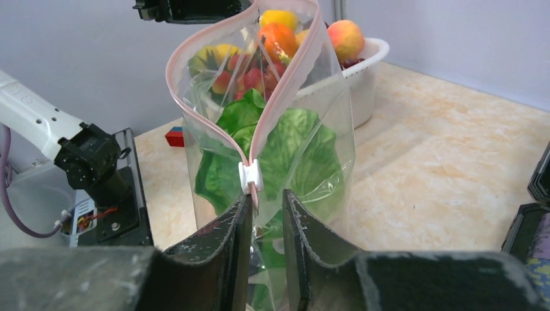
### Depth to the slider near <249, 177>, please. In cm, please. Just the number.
13.8

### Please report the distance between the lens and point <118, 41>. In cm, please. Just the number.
68.4

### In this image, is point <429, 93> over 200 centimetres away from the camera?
No.

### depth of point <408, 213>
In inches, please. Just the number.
15.5

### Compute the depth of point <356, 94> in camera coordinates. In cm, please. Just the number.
50.2

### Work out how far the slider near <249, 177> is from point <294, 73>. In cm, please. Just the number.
6.5

